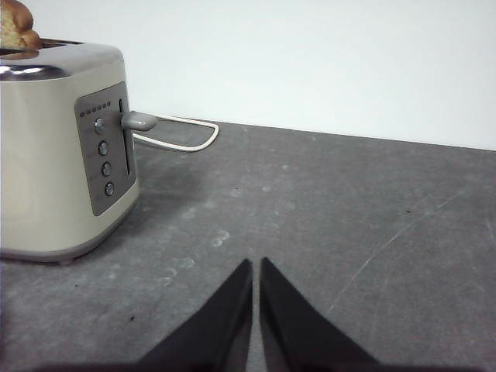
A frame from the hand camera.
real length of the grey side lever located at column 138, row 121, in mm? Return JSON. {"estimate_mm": 32}
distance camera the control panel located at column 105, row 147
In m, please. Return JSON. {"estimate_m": 0.323}
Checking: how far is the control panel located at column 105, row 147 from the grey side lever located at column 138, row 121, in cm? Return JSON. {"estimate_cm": 4.0}
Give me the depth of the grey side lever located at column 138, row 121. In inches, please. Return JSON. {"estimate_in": 13.3}
